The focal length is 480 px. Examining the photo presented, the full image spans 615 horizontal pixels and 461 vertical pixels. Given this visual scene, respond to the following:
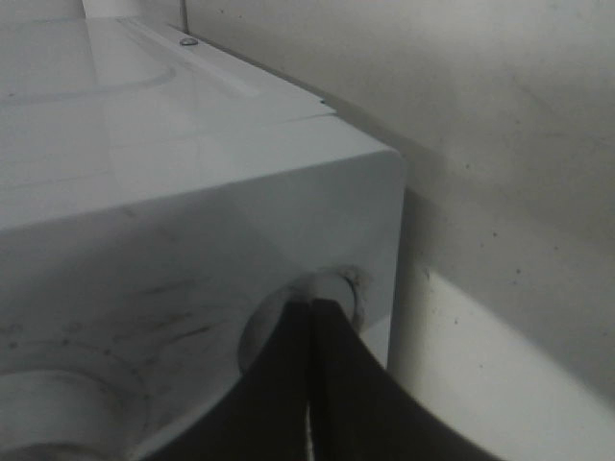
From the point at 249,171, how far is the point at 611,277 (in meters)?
0.08

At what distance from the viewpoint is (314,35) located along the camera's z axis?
0.18 metres

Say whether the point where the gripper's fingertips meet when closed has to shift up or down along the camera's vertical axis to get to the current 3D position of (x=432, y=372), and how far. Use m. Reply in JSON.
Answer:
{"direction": "down", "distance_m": 0.021}

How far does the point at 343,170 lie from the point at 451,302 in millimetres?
59

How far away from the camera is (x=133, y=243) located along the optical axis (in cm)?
9.0

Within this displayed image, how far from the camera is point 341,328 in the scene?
0.328 feet

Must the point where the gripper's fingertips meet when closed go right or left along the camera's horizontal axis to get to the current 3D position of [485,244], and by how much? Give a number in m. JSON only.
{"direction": "right", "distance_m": 0.046}

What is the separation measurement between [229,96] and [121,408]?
3.72 inches

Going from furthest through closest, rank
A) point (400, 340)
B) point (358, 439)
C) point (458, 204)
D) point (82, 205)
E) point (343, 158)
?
point (400, 340), point (458, 204), point (343, 158), point (82, 205), point (358, 439)

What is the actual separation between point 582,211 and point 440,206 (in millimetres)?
41

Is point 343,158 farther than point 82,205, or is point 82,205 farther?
point 343,158

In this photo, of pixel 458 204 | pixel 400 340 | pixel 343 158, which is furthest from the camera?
pixel 400 340

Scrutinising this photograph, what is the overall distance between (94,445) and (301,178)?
63 mm

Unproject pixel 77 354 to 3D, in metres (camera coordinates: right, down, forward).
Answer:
(-0.044, 0.027, 0.093)

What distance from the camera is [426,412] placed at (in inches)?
2.84

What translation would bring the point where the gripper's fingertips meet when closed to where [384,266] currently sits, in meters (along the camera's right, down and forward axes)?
(0.021, -0.017, 0.007)

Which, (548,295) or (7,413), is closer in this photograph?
(7,413)

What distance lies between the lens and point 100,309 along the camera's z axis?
0.301 ft

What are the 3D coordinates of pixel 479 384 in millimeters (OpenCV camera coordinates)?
(49, 49, 138)

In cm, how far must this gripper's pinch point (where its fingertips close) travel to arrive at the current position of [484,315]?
4.9

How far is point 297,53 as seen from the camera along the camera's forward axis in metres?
0.19

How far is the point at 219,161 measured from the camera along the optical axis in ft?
0.34

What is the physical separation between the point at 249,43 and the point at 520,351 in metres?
0.18

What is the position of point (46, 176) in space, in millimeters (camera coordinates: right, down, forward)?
(-51, -7, 96)

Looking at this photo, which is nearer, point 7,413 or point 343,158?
point 7,413

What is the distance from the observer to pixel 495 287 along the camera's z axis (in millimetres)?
125

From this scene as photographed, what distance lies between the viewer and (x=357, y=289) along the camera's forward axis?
12.6cm
